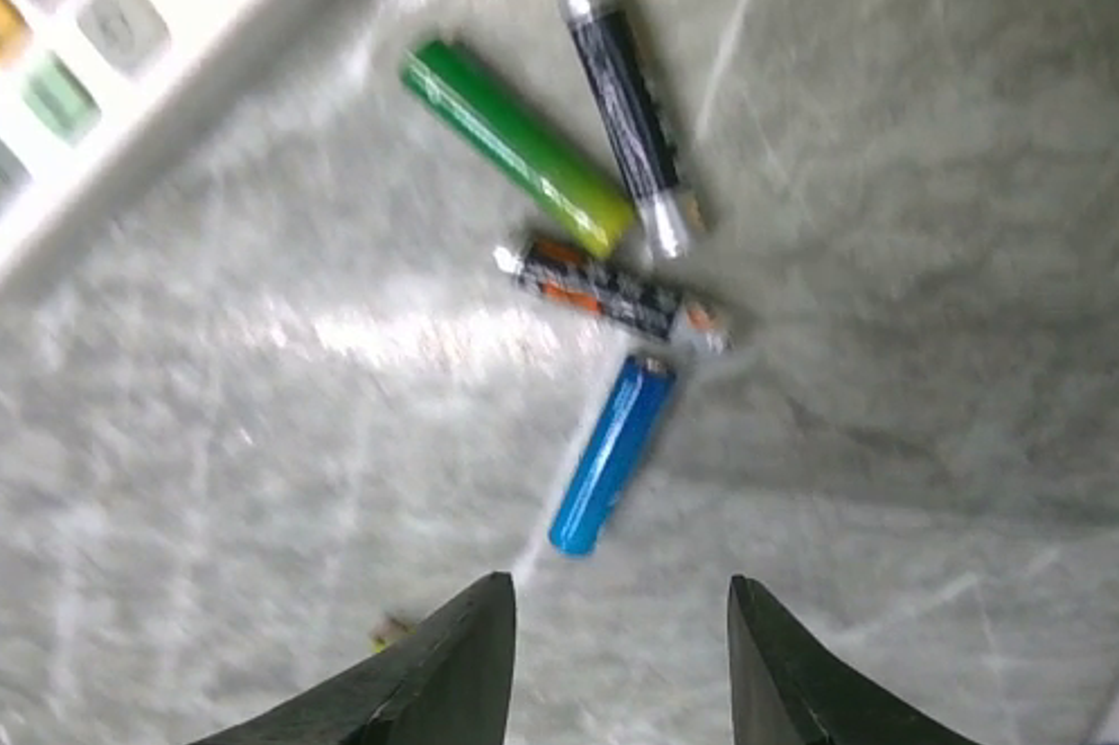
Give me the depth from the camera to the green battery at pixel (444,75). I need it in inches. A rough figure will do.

5 inches

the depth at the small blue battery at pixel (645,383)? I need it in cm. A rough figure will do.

16 centimeters

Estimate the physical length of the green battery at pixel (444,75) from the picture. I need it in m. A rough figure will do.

0.04 meters

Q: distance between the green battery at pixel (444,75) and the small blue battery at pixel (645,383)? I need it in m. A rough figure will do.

0.06 meters

